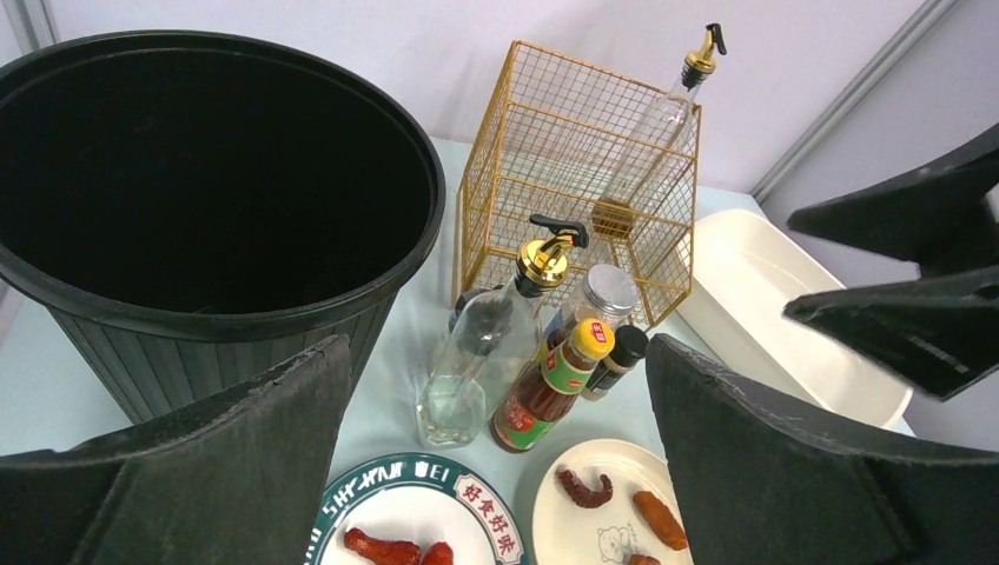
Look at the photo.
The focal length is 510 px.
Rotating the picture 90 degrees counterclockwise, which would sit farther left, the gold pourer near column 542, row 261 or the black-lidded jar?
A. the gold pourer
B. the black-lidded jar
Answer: A.
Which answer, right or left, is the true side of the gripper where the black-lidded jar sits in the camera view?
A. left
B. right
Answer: B.
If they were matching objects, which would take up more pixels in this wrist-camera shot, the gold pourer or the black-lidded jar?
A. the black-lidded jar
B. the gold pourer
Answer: B.
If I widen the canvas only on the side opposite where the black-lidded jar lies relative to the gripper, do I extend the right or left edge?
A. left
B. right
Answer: A.
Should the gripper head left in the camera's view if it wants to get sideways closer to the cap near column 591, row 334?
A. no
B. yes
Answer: A.
